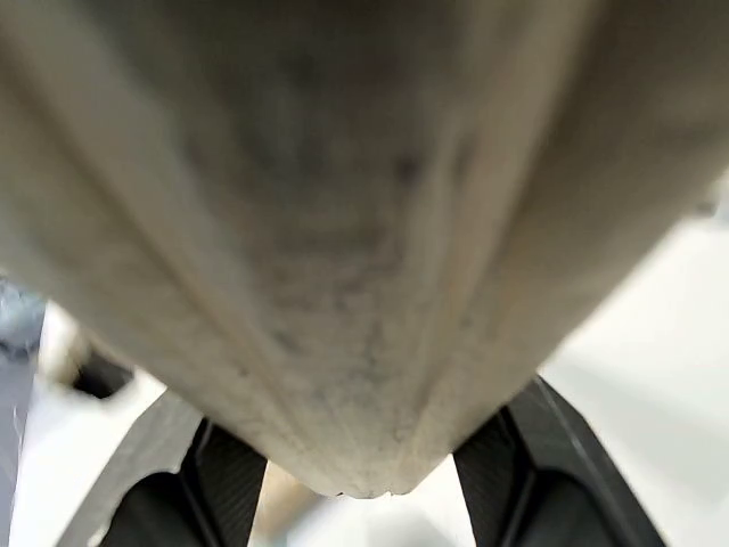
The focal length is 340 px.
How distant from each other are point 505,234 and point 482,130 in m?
0.013

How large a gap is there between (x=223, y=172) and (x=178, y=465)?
0.048m

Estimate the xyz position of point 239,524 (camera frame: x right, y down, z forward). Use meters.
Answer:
(-0.024, 0.045, 0.068)

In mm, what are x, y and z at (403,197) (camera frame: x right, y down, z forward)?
(5, -11, 39)

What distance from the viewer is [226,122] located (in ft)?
0.113

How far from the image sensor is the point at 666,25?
0.031 meters

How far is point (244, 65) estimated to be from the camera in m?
0.032

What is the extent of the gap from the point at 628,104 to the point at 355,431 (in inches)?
2.46

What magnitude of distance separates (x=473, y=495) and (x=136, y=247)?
0.248 feet

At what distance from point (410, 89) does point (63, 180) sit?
0.038 m

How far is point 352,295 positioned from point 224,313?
1.9 cm

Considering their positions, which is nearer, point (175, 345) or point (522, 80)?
point (522, 80)

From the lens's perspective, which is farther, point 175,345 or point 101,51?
point 175,345

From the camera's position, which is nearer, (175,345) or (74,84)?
(74,84)

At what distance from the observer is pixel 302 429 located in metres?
0.067

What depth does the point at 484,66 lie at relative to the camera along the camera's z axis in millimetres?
33

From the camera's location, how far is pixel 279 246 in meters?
0.042

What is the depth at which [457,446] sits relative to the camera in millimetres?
73

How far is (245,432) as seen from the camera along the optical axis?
6.7 cm

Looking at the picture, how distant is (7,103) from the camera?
33 mm

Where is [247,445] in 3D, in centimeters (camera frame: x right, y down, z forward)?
(-2.4, 3.1, 7.2)
